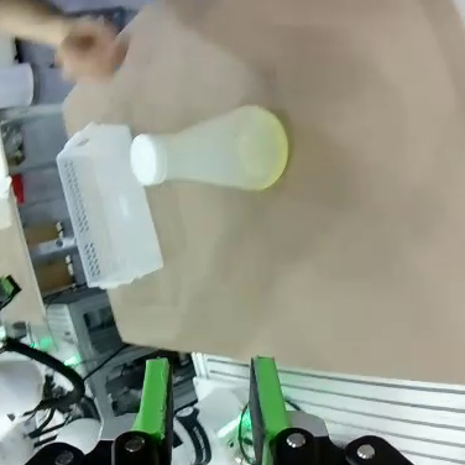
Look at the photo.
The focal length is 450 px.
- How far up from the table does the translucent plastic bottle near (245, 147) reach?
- Around 6.7 inches
